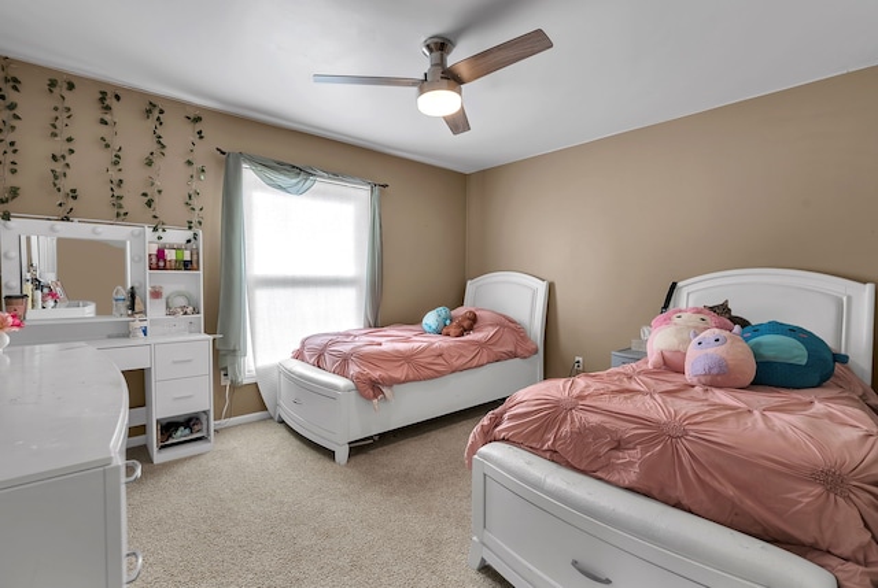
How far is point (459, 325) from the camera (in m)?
3.62
